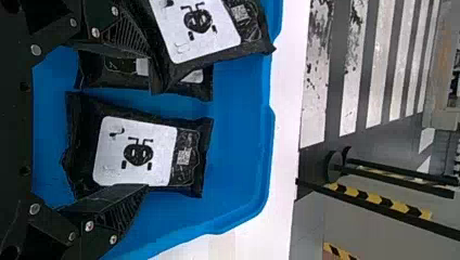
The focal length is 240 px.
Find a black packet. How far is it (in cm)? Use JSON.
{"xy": [90, 112], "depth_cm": 18.6}
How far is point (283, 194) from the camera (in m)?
0.437
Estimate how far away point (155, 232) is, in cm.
20.2
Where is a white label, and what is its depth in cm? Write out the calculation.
Location: (136, 143)
Edge pixels: (96, 149), (171, 161)
Size in the image = sqrt((171 - 96)**2 + (161 - 149)**2) = 76 px
Physical size ~ 6.4 cm
Depth = focal length * physical size / size in the image = 240 * 6.4 / 76 = 20.2 cm
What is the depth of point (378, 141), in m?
3.206
